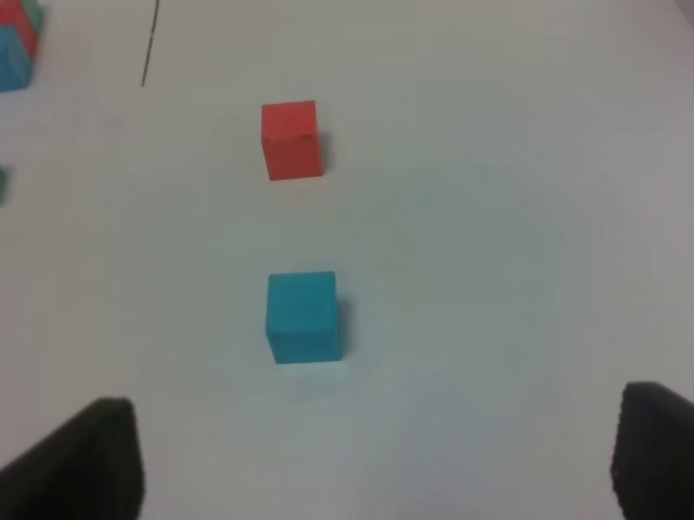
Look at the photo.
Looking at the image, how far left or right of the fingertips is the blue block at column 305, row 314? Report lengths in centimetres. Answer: left: 2.6
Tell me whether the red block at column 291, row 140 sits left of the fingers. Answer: Yes
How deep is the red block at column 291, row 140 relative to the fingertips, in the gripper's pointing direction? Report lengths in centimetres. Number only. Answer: 35.2
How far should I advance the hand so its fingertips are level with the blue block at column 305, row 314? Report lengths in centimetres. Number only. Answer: 22.9
